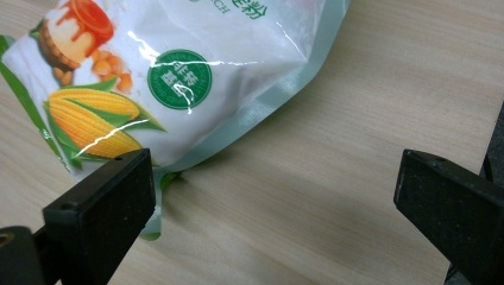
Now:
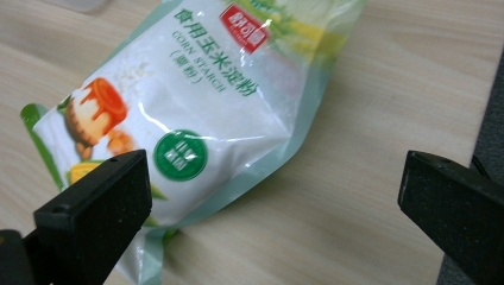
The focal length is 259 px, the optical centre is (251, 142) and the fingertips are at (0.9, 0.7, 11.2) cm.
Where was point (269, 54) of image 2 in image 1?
out of view
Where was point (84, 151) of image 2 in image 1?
[64, 76]
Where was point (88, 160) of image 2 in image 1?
[69, 86]
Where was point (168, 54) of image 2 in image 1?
out of view
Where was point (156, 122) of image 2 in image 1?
[149, 42]
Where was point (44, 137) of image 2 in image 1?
[15, 66]
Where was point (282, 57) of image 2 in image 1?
out of view
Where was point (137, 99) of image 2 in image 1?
[125, 16]
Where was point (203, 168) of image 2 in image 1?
[207, 94]
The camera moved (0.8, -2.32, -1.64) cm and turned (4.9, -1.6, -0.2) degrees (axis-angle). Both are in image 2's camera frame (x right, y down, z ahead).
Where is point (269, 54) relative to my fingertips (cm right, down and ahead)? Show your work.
Match in image 1: out of view, so can't triangulate
Estimated depth ≈ 15.3 cm
Right of the camera = (x - centre x) * depth / focal length = (269 - 251) * 15.3 / 259 = 1.1 cm
Down from the camera = (y - centre y) * depth / focal length = (54 - 142) * 15.3 / 259 = -5.2 cm
From the fingertips = (right, down, depth) - fingertips = (1.1, -5.2, 15.3) - (0.9, 0.7, 11.2) = (0.2, -5.9, 4.1) cm
Between the fingers? no
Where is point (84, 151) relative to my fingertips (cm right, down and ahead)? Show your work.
Match in image 1: (64, 76)
Lens distortion: small
Corrected for the turn = (64, 76) rotated by (-4.9, 1.6, 0.2) degrees = (78, 100)
Disparity in y = 100 - 151 = -51 px
Pixels from centre = 100 - 142 = -42 px
Depth = (focal length * move down - pixels from centre * move ahead) / disparity = (259 * (-2.32) - (-42) * (-1.64)) / (-51) = (-600.88 - 68.88) / (-51) = -669.76 / (-51) = 13.1 cm
Right of the camera = (x - centre x) * depth / focal length = (84 - 251) * 13.1 / 259 = -8.4 cm
Down from the camera = (y - centre y) * depth / focal length = (151 - 142) * 13.1 / 259 = 0.5 cm
From the fingertips = (right, down, depth) - fingertips = (-8.4, 0.5, 13.1) - (0.9, 0.7, 11.2) = (-9.3, -0.2, 1.9) cm
Between the fingers? no
